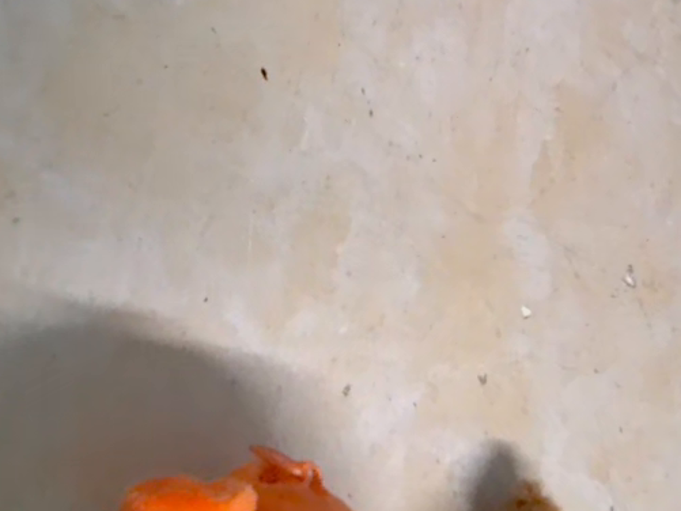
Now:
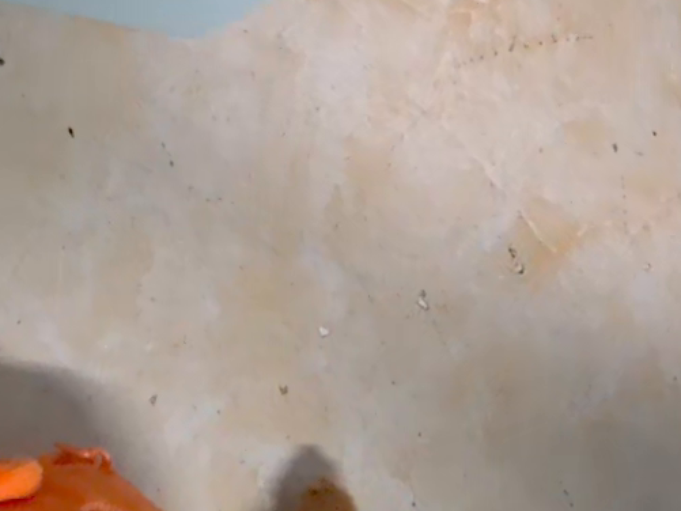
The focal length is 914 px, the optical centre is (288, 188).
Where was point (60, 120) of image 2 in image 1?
[253, 59]
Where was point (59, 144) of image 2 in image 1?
[251, 88]
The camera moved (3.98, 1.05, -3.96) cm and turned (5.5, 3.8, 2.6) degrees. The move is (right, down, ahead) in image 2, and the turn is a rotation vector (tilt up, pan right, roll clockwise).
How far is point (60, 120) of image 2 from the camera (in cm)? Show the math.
Match in image 1: (253, 59)
Lens distortion: small, but non-square pixels can throw off triangulation
Depth ≈ 25.1 cm
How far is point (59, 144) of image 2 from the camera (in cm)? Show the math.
Match in image 1: (251, 88)
Lens distortion: small
With the camera's turn undone = (251, 88) rotated by (-5.5, -3.8, -2.6) degrees = (188, 179)
Disparity in x = 188 − 59 = 129 px
Pixels from centre = 188 − 288 = -100 px
Depth = (focal length × move right − pixels from centre × move ahead) / disparity = (914 × 3.98 − (-100) × (-3.96)) / 129 = (3637.72 − 396) / 129 = 3241.72 / 129 = 25.1 cm
